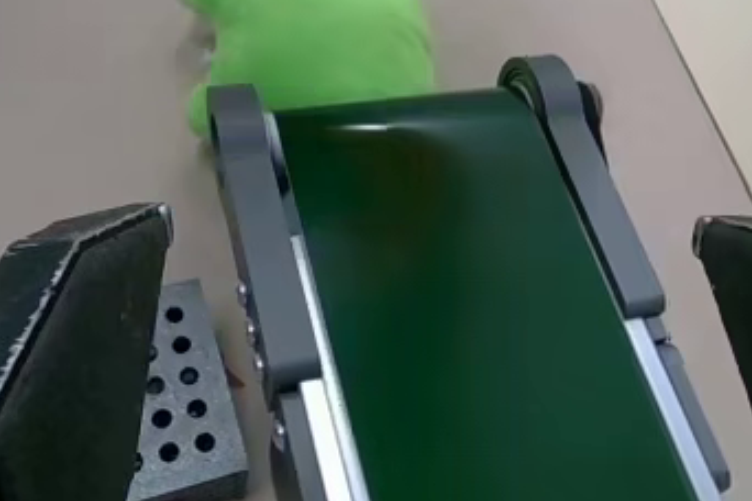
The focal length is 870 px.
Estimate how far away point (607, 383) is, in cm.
21.7
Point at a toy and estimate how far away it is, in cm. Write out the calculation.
Position in the image: (315, 18)
Edges: (216, 41), (419, 0)
Span in the image = sqrt((419 - 216)^2 + (41 - 0)^2) = 207 px
Real span: about 7.2 cm
Depth = focal length * real span / span in the image = 870 * 7.2 / 207 = 30.3 cm
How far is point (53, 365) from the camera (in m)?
0.07
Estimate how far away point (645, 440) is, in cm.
21.0
